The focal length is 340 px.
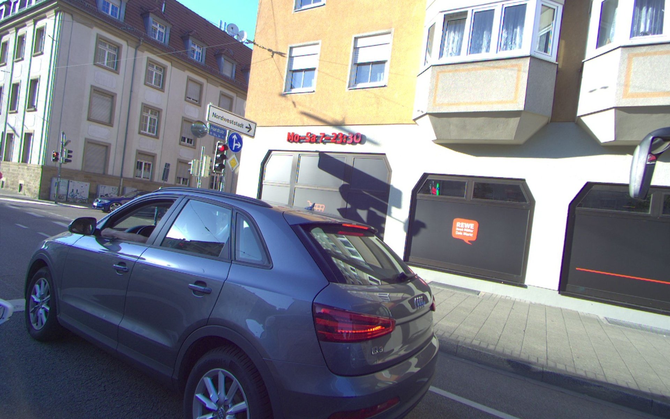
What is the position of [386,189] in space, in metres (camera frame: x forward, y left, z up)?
(9.93, -1.44, 0.81)

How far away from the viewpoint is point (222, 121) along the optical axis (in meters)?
10.2

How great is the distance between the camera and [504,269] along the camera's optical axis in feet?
27.4

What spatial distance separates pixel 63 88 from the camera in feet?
70.2

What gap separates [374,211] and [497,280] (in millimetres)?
3667

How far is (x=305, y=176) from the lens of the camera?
11354mm

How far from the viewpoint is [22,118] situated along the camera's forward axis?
22.9 meters

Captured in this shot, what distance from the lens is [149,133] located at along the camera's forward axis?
26.5 m

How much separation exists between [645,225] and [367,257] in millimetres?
7602

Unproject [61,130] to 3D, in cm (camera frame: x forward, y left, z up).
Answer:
(2153, 1718, 530)

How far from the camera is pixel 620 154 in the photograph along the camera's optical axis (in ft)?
24.0

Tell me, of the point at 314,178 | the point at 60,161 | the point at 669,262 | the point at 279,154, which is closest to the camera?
the point at 669,262

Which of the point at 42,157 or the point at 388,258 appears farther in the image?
the point at 42,157

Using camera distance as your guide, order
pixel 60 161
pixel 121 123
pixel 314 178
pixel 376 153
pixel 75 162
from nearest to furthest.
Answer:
pixel 376 153 < pixel 314 178 < pixel 60 161 < pixel 75 162 < pixel 121 123

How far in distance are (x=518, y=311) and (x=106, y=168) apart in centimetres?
2649

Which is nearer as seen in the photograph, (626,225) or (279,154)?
(626,225)

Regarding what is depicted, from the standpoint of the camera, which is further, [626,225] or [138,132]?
[138,132]

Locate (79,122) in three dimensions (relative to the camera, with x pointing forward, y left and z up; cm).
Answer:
(2226, 1659, 602)

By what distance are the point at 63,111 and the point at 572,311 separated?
90.4 feet

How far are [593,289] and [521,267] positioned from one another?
1.43m

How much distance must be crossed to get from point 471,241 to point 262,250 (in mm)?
6819

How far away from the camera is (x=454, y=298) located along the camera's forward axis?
7.46 metres

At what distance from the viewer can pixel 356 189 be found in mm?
10366
